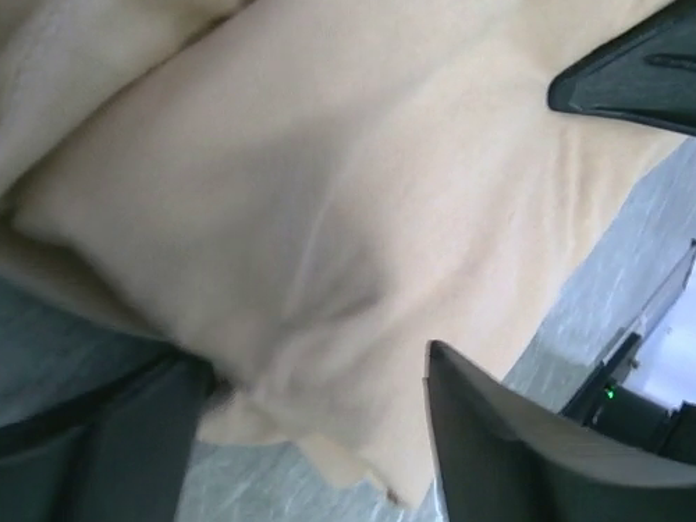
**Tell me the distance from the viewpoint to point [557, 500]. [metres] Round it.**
0.06 metres

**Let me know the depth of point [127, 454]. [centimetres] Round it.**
9 centimetres

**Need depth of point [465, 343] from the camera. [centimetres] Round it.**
21 centimetres

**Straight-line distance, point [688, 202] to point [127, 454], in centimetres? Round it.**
62 centimetres

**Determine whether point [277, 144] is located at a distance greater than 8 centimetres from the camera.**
yes

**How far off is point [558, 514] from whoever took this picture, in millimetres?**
60 millimetres

